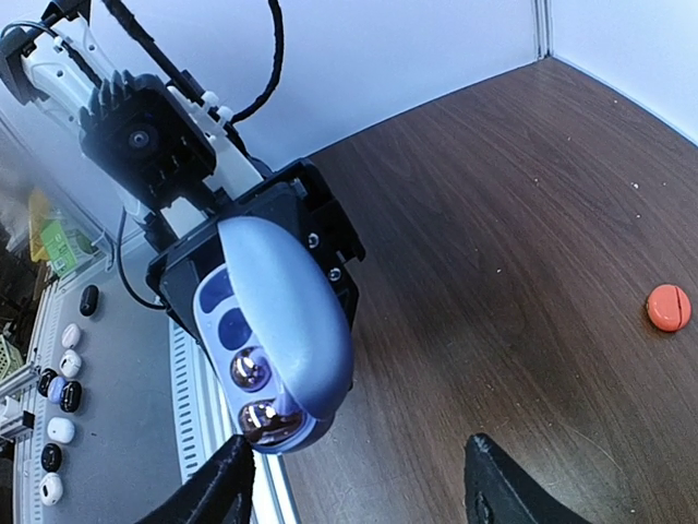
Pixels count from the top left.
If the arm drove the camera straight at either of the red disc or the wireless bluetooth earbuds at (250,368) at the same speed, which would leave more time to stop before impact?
the red disc
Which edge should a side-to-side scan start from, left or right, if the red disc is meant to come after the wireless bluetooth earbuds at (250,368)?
left
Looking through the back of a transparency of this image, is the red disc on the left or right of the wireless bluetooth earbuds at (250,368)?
left
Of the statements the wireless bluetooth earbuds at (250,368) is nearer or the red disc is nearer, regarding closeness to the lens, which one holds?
the wireless bluetooth earbuds is nearer
